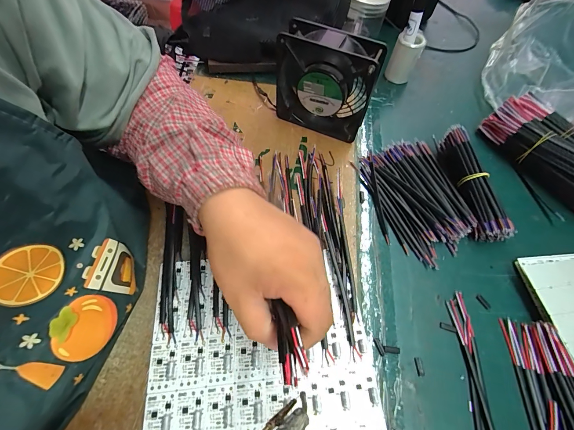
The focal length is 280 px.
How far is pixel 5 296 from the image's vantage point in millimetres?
190

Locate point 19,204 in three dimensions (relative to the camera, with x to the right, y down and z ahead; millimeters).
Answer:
(-177, -7, 184)

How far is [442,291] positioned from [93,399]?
34.9 cm

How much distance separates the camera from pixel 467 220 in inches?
12.76

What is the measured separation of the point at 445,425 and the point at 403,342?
71mm

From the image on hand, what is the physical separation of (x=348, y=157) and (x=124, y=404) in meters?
0.359

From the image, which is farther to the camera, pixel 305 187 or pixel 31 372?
pixel 305 187

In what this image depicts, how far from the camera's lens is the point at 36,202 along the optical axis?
192mm

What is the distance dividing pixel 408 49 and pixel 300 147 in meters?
0.223

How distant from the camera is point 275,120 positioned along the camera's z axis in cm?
41.1

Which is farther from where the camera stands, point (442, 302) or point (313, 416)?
point (442, 302)

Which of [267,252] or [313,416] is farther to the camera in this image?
[313,416]

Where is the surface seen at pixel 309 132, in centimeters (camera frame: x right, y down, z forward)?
(3.3, -12.0, 40.3)

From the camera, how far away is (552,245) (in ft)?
1.070

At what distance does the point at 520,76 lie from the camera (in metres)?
0.433

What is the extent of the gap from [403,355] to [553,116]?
0.372 metres

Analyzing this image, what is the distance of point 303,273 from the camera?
0.182 m

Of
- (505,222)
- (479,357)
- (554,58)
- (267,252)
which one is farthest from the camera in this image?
(554,58)

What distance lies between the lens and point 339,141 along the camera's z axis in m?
0.392

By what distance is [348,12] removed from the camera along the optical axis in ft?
1.541

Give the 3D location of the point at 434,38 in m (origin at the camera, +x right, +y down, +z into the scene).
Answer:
(0.270, -0.323, 0.509)

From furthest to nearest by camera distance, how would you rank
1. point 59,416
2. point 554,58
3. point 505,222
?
1. point 554,58
2. point 505,222
3. point 59,416

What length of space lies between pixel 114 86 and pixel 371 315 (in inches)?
13.00
